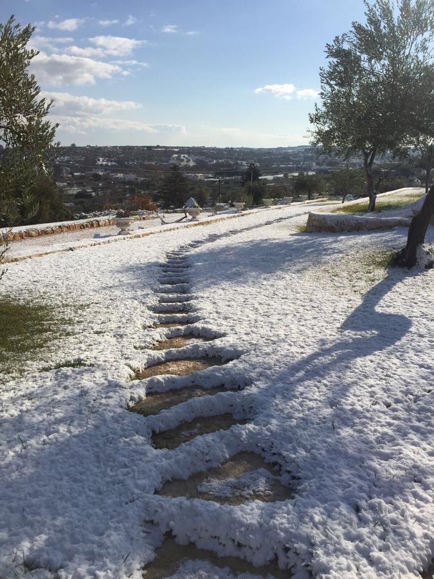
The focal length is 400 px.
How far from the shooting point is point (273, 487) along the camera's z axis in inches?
104

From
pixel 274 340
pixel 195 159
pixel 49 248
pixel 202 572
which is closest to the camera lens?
pixel 202 572

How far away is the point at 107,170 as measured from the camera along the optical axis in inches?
1836

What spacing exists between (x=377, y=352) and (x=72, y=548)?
11.1 ft

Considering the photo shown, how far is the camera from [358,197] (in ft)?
113

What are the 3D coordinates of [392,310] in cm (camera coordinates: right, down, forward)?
(247, 29, 558)

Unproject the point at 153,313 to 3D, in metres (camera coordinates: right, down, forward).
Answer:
(-0.95, 0.36, 5.95)

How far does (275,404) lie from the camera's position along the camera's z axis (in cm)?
342

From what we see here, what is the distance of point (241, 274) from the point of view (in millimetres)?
8203

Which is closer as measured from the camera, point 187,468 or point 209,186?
point 187,468

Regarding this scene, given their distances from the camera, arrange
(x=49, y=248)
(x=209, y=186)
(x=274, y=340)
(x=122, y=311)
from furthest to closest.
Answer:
1. (x=209, y=186)
2. (x=49, y=248)
3. (x=122, y=311)
4. (x=274, y=340)

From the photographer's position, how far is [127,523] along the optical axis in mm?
2268

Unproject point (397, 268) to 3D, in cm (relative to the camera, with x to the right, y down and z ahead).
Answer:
(350, -41, 771)

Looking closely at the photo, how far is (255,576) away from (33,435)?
191cm

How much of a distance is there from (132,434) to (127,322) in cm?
254

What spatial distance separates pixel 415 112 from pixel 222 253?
6.71 m

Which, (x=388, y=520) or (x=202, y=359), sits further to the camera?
(x=202, y=359)

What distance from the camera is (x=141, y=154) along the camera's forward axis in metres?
72.1

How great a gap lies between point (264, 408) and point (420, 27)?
1350 cm

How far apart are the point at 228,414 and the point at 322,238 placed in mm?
9345

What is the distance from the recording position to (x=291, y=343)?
4.61 metres

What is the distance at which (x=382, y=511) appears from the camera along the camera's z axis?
7.66 feet

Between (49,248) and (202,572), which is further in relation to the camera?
(49,248)
